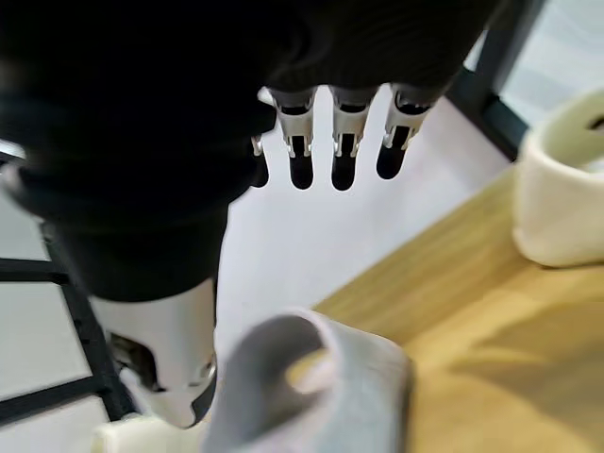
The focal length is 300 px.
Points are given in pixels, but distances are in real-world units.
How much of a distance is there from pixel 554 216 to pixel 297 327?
16.1 cm

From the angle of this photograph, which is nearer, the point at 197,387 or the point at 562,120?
the point at 197,387

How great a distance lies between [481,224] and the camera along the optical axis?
0.813ft

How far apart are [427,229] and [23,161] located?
10.67 inches

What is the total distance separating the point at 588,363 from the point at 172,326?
11.9 centimetres

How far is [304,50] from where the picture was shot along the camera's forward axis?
5.6 cm

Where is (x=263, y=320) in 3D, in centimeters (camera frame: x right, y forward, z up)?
(-1.2, 13.3, -3.5)

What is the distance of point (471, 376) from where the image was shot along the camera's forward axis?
0.126m

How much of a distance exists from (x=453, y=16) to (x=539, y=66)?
0.350 metres

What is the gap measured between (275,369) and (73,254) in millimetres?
118

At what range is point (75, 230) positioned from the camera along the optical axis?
5.1 cm

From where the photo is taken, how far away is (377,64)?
0.214 feet

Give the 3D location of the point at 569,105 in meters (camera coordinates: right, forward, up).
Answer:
(0.152, 0.157, 0.075)

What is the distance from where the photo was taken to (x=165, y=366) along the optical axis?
7.5 cm

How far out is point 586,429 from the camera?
6.8 centimetres

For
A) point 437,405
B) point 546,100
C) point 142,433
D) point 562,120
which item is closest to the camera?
point 437,405

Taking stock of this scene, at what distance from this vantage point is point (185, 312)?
6.6cm

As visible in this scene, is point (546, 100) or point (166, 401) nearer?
point (166, 401)

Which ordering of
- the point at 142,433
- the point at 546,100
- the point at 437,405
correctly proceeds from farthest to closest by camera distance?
the point at 546,100, the point at 142,433, the point at 437,405

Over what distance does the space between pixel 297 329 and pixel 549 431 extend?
0.092 meters

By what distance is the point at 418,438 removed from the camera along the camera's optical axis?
107 mm

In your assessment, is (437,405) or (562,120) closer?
(437,405)

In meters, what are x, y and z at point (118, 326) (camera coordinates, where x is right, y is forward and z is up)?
(-0.038, 0.064, -0.018)
